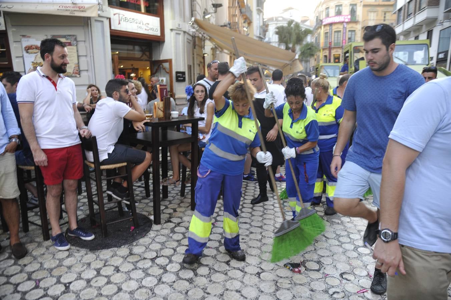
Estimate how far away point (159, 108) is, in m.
4.32
